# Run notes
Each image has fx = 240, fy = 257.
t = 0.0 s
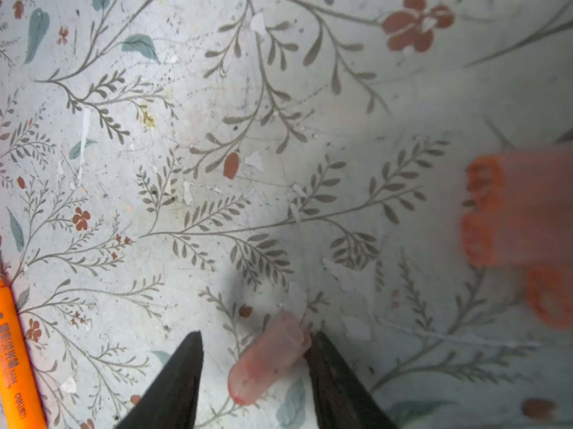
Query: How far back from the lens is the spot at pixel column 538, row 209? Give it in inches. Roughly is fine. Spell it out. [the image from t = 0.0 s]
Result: three inches
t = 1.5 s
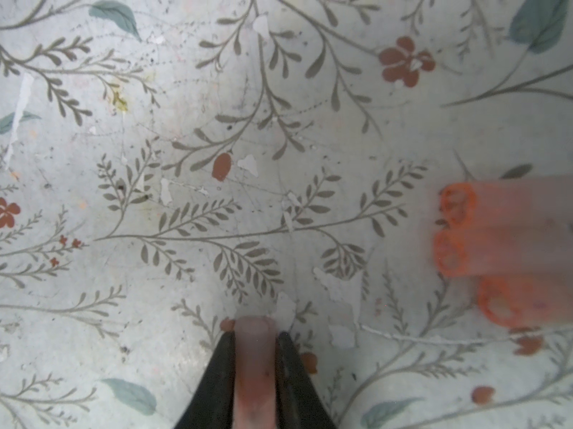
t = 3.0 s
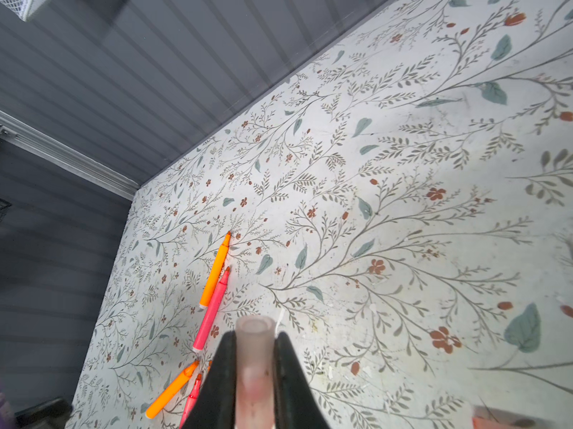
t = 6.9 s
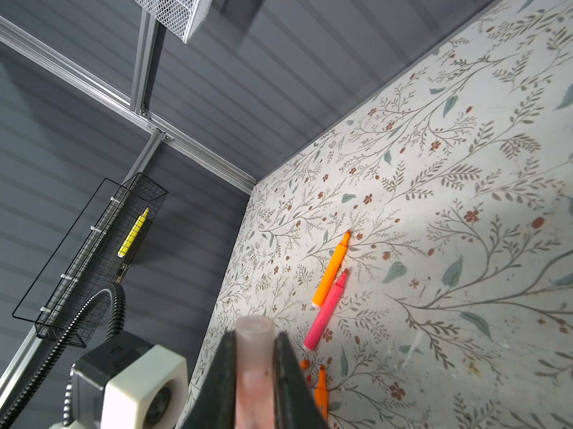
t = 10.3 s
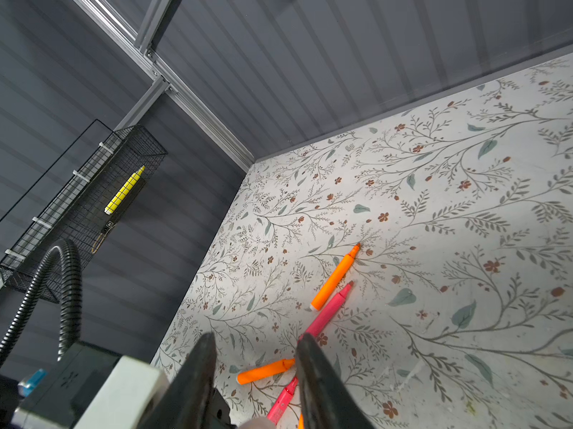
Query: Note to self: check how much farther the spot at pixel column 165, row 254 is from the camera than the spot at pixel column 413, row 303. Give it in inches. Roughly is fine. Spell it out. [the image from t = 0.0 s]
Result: one inch
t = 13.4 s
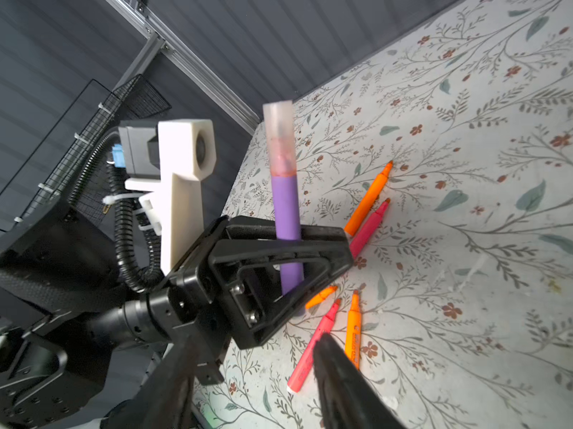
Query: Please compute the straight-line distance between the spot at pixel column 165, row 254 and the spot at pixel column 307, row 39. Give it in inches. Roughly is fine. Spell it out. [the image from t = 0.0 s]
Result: four inches
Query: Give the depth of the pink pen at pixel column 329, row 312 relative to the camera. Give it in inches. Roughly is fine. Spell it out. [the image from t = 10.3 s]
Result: fourteen inches
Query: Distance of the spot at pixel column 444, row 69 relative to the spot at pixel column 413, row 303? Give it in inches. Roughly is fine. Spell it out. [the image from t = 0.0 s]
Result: three inches
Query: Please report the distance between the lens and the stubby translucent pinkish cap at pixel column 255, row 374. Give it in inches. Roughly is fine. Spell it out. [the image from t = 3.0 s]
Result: three inches
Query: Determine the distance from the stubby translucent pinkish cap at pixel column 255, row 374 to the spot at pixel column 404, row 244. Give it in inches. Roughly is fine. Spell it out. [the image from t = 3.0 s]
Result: nine inches
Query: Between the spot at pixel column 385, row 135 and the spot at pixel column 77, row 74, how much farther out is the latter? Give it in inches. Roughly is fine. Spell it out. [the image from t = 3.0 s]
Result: six inches
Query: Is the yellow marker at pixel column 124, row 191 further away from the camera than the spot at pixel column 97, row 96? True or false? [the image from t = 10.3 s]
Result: false
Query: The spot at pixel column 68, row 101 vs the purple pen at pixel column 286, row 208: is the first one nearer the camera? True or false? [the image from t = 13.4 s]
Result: false
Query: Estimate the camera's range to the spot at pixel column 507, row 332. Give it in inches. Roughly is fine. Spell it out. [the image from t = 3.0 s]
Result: eight inches
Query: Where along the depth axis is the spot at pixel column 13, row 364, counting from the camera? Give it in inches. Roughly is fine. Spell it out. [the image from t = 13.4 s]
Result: six inches
